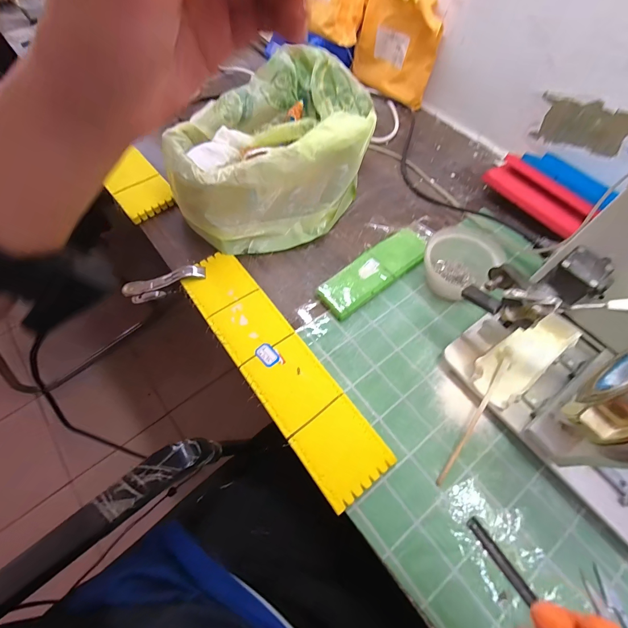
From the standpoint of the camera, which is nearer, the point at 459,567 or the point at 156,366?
the point at 459,567

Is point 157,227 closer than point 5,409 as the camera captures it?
Yes

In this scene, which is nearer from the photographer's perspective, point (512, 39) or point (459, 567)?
point (459, 567)

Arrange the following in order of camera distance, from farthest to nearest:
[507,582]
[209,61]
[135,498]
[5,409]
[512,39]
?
[5,409], [512,39], [135,498], [507,582], [209,61]

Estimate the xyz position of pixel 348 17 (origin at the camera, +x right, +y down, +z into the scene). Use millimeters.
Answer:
(64, -550, 595)

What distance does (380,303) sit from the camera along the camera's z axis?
432mm

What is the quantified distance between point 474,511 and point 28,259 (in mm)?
434

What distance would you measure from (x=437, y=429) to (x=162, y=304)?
1057 millimetres

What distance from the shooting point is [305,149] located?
0.423 metres

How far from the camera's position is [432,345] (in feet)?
1.335

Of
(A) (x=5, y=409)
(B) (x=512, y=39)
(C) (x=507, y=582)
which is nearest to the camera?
(C) (x=507, y=582)

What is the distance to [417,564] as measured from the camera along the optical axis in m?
0.304

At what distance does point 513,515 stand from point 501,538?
2.6cm

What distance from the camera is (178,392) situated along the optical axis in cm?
104.3

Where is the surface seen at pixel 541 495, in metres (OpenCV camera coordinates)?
(0.235, 0.187, 0.330)

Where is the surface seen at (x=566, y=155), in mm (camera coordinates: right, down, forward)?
(404, -254, 512)

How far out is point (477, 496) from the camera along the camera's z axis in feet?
1.073

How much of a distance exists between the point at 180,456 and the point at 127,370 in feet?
2.721

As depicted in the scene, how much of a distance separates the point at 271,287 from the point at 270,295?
0.013 meters

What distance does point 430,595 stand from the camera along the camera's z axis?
29.2 centimetres

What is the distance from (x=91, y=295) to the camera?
252 mm

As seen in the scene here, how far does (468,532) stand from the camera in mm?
313

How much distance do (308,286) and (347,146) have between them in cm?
20.1
